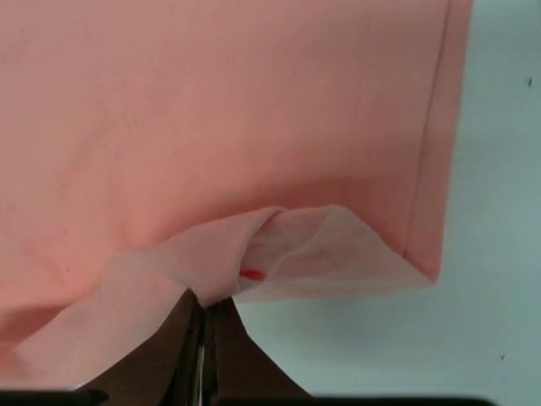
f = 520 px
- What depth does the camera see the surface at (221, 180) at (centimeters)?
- approx. 21.2 centimeters
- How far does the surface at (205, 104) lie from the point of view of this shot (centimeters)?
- approx. 20.1 centimeters
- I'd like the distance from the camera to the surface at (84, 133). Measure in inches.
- approx. 8.4 inches
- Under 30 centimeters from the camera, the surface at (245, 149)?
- yes
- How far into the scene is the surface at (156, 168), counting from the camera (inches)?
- approx. 8.4 inches
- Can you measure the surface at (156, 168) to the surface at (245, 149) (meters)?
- approx. 0.039 meters
